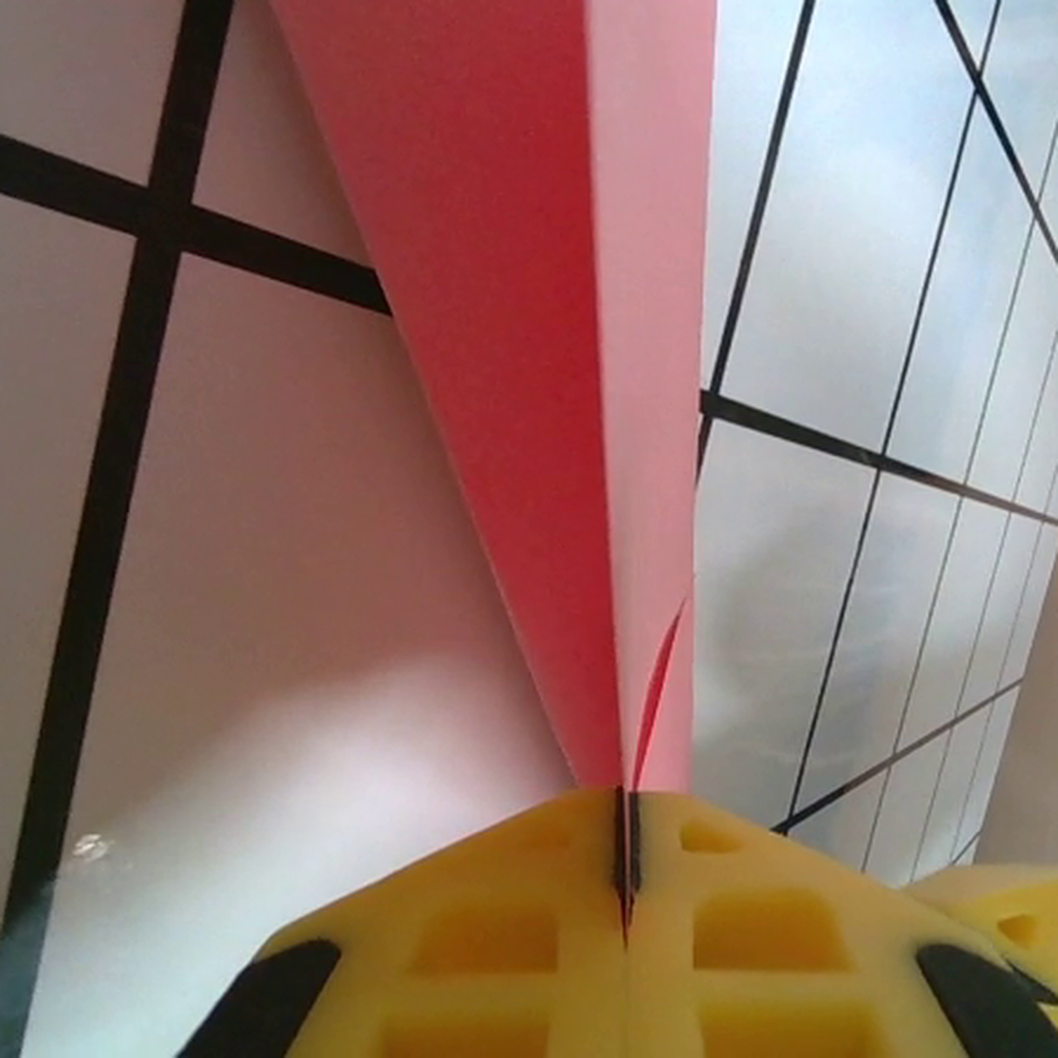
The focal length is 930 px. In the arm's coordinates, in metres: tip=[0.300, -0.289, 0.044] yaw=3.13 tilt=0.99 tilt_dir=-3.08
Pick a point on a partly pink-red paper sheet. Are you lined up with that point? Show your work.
Partly pink-red paper sheet: at (511, 83)
Going straight down, the gripper lands at: (387, 723)
Error right in the image ≈ 0.019 m
Error up in the image ≈ 0.070 m
Image right, in the arm's axes = (cos(yaw), sin(yaw)) = (cos(3.13), sin(3.13)) = (-1.000, 0.012)
Image up, in the arm's axes = (-sin(yaw), cos(yaw)) = (-0.012, -1.000)
Move = error right * image right + error up * image up = 0.019 * (-1.000, 0.012) + 0.070 * (-0.012, -1.000) = (-0.020, -0.070) m
Target = tip + move = (0.300, -0.289) + (-0.020, -0.070) = (0.280, -0.359) m
Distance to move = sqrt((-0.020)^2 + (-0.070)^2) = 0.073 m
Lined up (within 0.02 m)? 0.073 >= 0.02, so no
